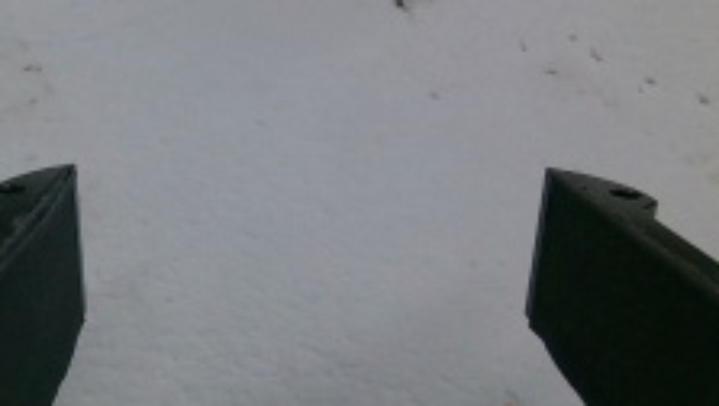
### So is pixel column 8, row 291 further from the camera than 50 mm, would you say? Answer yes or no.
Yes

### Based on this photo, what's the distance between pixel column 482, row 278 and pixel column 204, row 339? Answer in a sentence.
The distance is about 62 mm.

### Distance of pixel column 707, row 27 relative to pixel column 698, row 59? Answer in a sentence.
That's roughly 19 mm.

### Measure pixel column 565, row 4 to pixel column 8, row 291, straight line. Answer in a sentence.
That's roughly 209 mm.

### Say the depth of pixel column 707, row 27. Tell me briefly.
Around 238 mm.

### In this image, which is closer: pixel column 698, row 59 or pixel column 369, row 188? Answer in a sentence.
I'd say pixel column 369, row 188.

